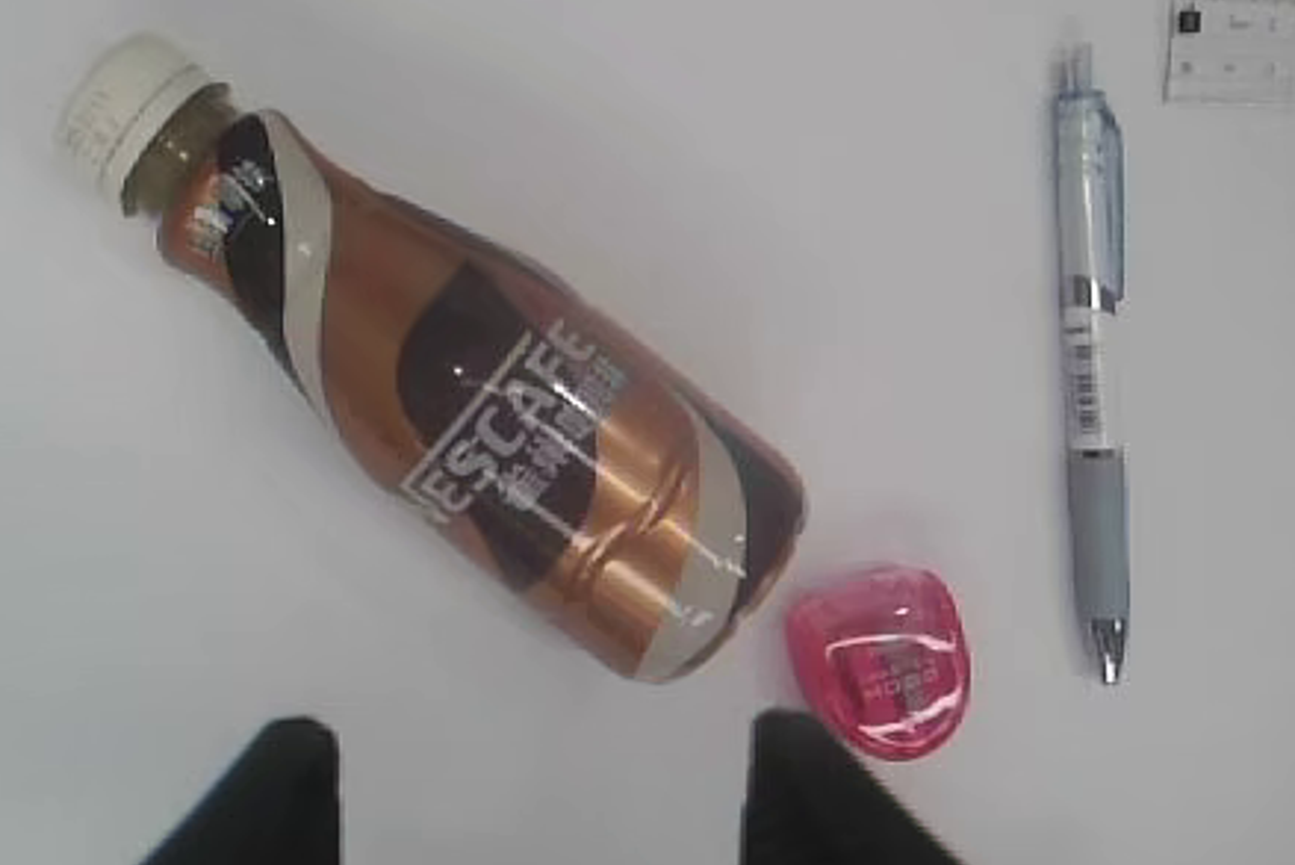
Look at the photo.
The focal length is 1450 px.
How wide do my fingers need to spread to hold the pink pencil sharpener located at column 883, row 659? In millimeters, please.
39 mm.

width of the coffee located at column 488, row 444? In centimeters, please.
5.0 cm.

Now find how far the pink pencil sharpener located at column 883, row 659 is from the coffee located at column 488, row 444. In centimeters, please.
11.3 cm.

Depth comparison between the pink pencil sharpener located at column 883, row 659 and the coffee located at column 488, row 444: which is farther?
The pink pencil sharpener.

